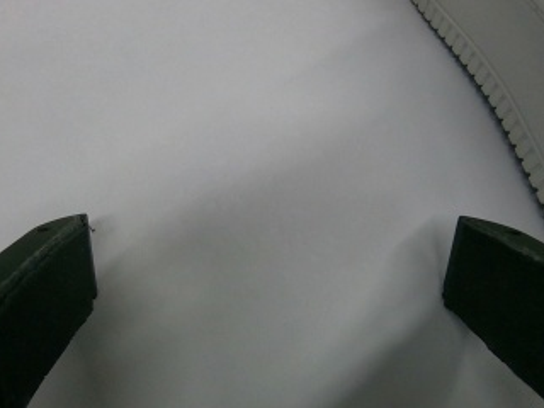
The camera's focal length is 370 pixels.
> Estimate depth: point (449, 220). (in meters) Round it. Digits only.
0.11
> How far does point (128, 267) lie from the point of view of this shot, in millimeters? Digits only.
92
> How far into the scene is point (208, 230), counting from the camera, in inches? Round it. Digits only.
4
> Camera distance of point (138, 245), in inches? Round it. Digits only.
4
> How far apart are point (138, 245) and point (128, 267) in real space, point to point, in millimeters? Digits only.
6
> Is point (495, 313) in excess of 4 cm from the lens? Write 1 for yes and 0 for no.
1
